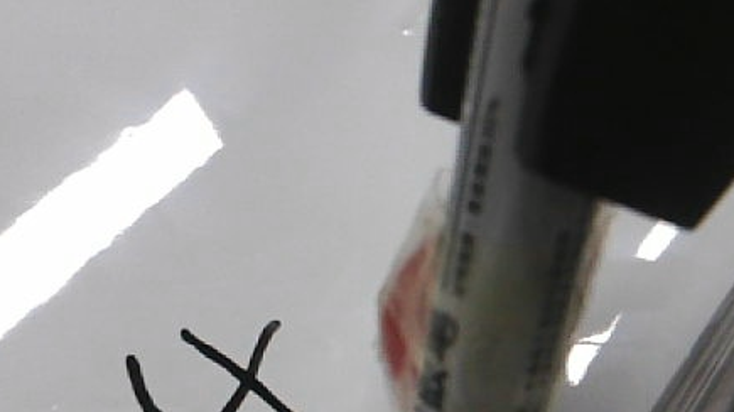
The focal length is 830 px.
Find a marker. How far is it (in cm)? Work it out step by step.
Pixel: (518, 243)
Opposite edges: (425, 345), (559, 367)
Apparent size = sqrt((559 - 425)^2 + (367 - 345)^2) = 136 px
True size: about 1.5 cm
Distance from the camera = focal length * true size / apparent size = 830 * 1.5 / 136 = 9.2 cm
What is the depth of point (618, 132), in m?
0.077
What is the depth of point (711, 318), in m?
0.253
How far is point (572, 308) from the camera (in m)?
0.092
